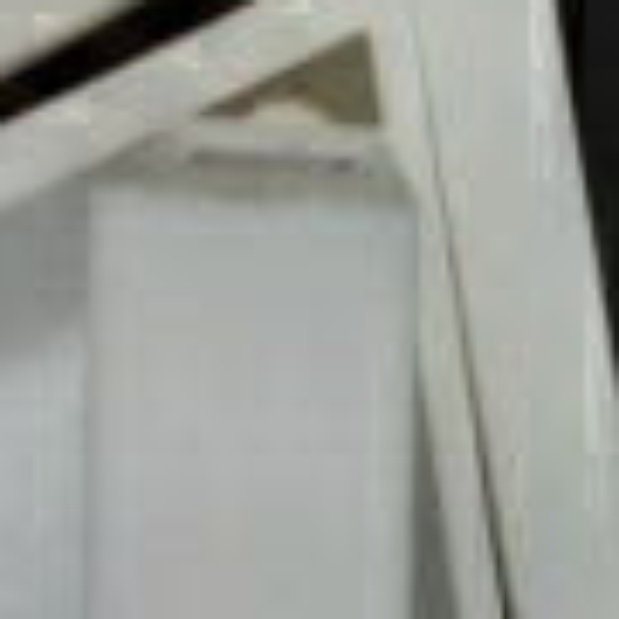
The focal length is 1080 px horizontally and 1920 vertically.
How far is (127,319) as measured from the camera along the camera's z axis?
4.02 inches

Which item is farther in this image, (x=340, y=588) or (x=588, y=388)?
(x=588, y=388)

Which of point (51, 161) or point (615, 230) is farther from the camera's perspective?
point (615, 230)

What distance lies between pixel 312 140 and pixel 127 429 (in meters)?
0.069

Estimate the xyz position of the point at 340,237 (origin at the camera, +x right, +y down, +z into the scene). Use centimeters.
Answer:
(0.3, -0.4, 10.1)

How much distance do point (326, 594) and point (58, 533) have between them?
0.339ft

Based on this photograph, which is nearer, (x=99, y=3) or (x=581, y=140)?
(x=99, y=3)

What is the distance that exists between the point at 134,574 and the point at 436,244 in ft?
0.241

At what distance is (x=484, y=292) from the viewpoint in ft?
0.538

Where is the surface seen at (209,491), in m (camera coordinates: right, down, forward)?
(-0.009, 0.010, 0.103)

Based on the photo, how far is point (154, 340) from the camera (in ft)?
0.335

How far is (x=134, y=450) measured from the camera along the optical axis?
0.103m

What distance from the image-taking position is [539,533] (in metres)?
0.167

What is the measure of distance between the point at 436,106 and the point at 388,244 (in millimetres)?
64

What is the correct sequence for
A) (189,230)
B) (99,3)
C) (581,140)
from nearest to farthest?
(189,230), (99,3), (581,140)

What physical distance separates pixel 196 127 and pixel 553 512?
0.064 metres

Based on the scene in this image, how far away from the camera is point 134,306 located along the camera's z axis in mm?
102

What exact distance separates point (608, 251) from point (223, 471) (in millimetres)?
107

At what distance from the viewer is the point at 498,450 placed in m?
0.166

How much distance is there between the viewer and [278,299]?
3.99 inches

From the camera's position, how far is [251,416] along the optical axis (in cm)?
10.2

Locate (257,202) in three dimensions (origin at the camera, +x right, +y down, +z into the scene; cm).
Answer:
(-0.5, -0.6, 10.4)

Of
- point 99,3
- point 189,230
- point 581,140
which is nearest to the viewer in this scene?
point 189,230
